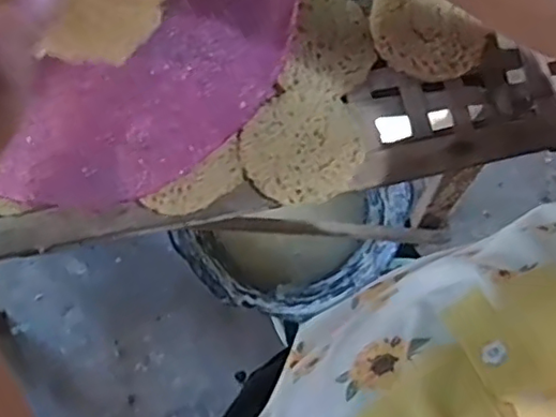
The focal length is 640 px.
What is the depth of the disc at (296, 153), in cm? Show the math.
Edges: (238, 146), (368, 146)
True size ~ 8.5 cm
Size in pixels = 368 - 238 = 130 px
Distance = focal length * true size / size in pixels = 640 * 8.5 / 130 = 41.8 cm
